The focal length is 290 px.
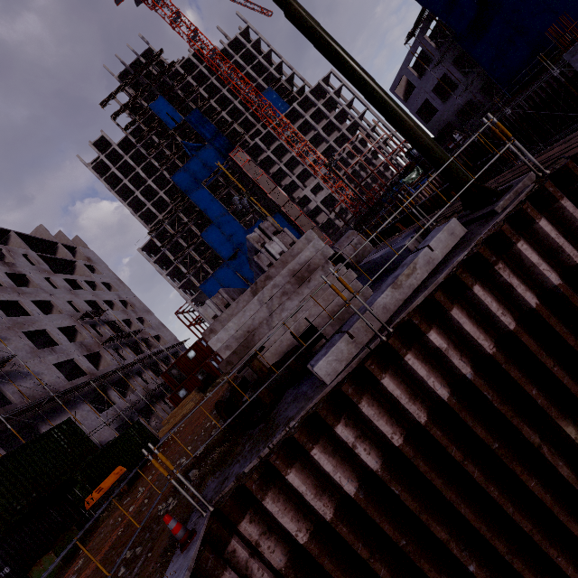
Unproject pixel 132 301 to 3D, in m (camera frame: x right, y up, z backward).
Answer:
(-27.08, -2.11, -49.94)

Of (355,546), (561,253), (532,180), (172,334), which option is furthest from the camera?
(172,334)

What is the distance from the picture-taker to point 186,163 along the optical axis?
67.0m

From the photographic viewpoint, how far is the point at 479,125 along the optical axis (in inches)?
1238

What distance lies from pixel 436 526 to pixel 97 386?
32.2m

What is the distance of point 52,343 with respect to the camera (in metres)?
33.0

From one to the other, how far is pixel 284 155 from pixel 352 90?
20.8 m

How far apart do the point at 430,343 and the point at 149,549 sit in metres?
6.14

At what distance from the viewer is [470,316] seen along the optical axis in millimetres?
4559

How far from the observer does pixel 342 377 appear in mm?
4781

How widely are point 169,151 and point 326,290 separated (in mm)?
78916

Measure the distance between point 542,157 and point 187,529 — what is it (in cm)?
954

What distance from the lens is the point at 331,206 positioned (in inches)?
2734

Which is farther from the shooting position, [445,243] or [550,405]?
[445,243]

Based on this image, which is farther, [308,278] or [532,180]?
[308,278]

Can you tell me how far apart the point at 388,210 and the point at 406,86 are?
17.4 metres

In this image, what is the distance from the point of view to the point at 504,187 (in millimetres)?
5668

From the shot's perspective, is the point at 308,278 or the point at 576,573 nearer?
the point at 576,573

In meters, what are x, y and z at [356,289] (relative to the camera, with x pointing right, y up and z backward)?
(1.81, -0.01, -7.76)

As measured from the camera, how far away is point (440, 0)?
82.2 feet

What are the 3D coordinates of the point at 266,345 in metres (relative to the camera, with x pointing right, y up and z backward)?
(-0.57, -1.47, -7.51)

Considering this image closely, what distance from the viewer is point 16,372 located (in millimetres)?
22453

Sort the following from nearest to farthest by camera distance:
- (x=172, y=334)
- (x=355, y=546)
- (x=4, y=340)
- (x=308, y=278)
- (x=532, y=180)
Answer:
1. (x=355, y=546)
2. (x=532, y=180)
3. (x=308, y=278)
4. (x=4, y=340)
5. (x=172, y=334)
